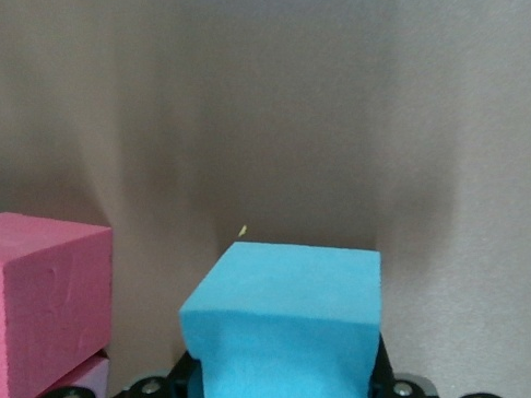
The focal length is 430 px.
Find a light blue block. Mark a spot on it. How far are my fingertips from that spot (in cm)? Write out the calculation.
Where the fingertips would meet: pixel (290, 365), depth ≈ 16.4 cm
Light blue block: pixel (281, 320), depth ≈ 12.4 cm
Ahead = object depth - fingertip depth = 12.4 - 16.4 = -4.0 cm
Right of the fingertips ≈ 0.0 cm
Down from the fingertips ≈ -2.8 cm
Straight-line distance = √(ahead² + right² + down²) = √((-4.0)² + 0.0² + (-2.8)²) = 4.9 cm
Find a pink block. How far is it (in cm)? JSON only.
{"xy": [37, 273], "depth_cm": 15.9}
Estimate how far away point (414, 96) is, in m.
0.170
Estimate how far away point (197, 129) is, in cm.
18.6
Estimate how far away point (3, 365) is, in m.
0.150
